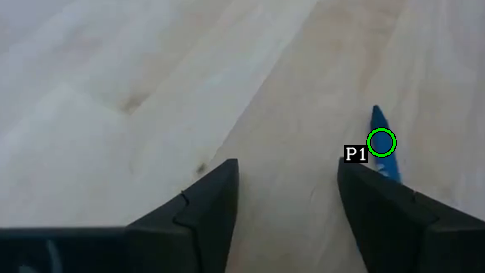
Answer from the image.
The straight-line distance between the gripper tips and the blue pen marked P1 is 0.040 metres.
